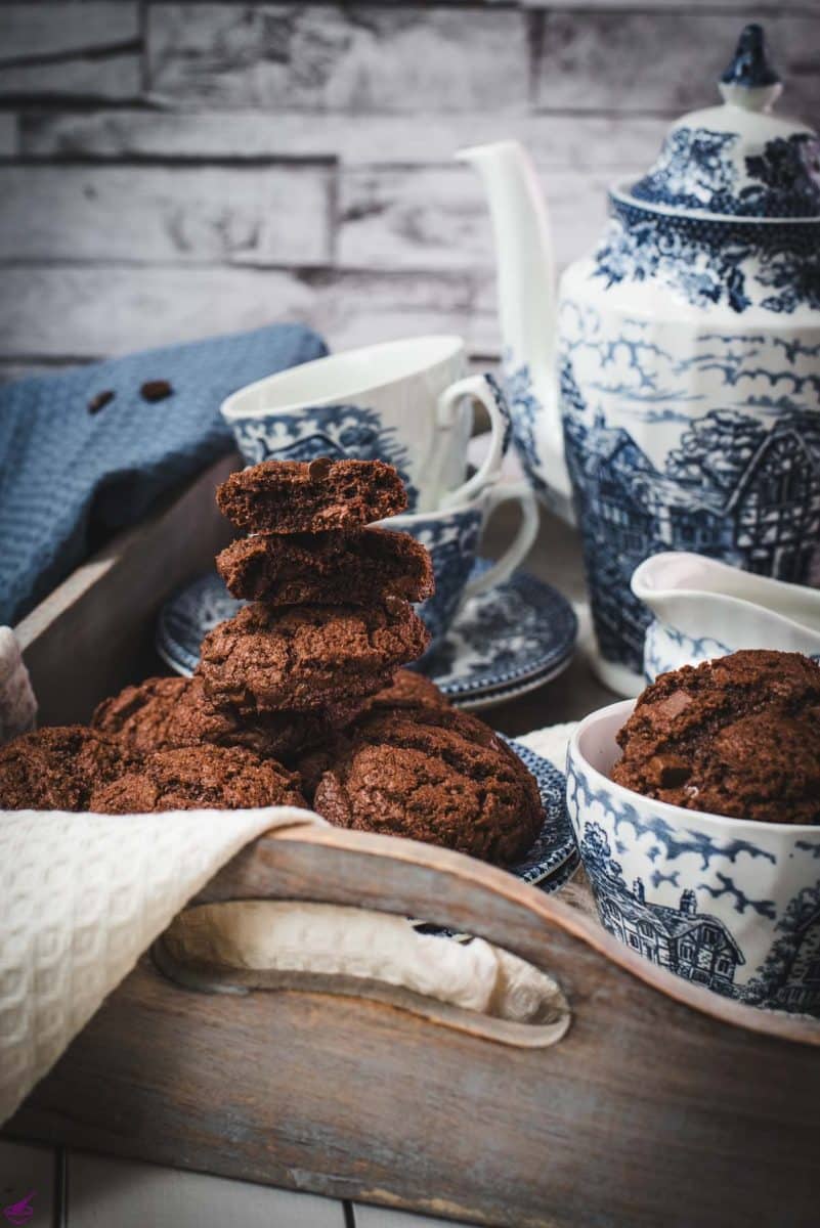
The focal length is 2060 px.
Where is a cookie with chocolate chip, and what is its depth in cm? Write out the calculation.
Pixel: (430, 782)
Opposite edges: (300, 765), (541, 809)
Apparent size = sqrt((541 - 300)**2 + (809 - 765)**2) = 245 px
Actual size ~ 6.5 cm
Depth = focal length * actual size / apparent size = 2060 * 6.5 / 245 = 54.7 cm
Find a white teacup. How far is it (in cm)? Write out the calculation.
Pixel: (377, 417)
Opposite edges: (222, 404), (507, 426)
Apparent size = sqrt((507 - 222)**2 + (426 - 404)**2) = 286 px
Actual size ~ 9.7 cm
Depth = focal length * actual size / apparent size = 2060 * 9.7 / 286 = 69.9 cm
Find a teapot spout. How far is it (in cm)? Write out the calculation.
Pixel: (525, 311)
Opposite edges: (504, 141), (559, 514)
Apparent size = sqrt((559 - 504)**2 + (514 - 141)**2) = 377 px
Actual size ~ 13.8 cm
Depth = focal length * actual size / apparent size = 2060 * 13.8 / 377 = 75.4 cm
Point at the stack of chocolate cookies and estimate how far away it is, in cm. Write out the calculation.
Pixel: (313, 597)
Opposite edges: (282, 751), (340, 462)
Apparent size = sqrt((340 - 282)**2 + (751 - 462)**2) = 295 px
Actual size ~ 8.0 cm
Depth = focal length * actual size / apparent size = 2060 * 8.0 / 295 = 55.9 cm
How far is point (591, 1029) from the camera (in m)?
0.491
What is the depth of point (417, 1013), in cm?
50.1
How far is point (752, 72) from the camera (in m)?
0.670
